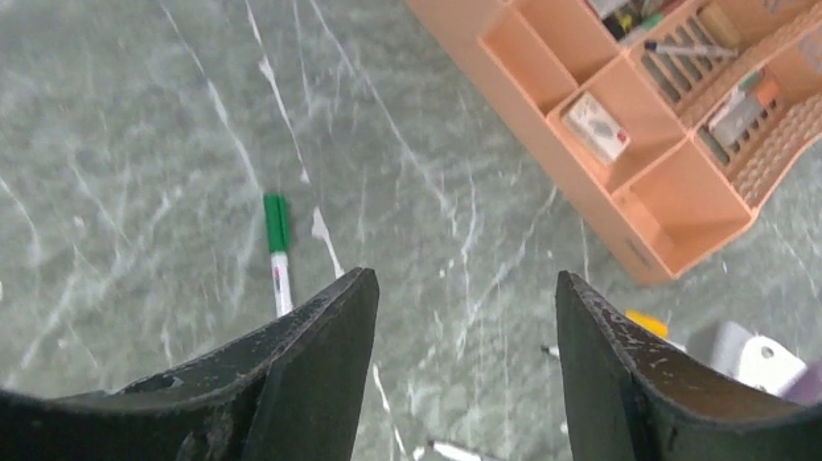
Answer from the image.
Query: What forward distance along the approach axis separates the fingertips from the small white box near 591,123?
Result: 26.6 centimeters ahead.
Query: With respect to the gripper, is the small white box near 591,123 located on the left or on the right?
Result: It's right for the small white box near 591,123.
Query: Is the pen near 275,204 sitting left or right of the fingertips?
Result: Left, I think.
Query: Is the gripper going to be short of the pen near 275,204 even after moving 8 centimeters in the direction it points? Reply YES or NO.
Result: YES
